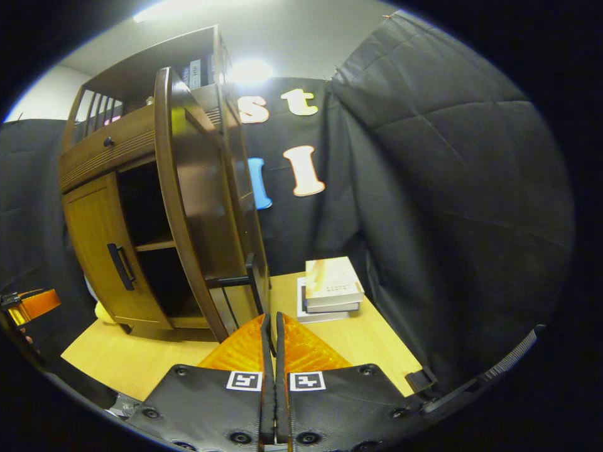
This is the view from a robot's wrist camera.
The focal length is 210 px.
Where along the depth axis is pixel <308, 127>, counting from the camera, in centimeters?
104.6 centimeters or so.
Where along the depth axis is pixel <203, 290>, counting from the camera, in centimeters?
12.2 centimeters or so.
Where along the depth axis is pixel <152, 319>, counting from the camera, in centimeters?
40.4 centimeters or so.
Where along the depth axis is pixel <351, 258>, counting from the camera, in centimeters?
111.6 centimeters or so.
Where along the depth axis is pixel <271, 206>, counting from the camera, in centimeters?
104.0 centimeters or so.
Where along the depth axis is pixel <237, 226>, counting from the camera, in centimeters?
36.7 centimeters or so.
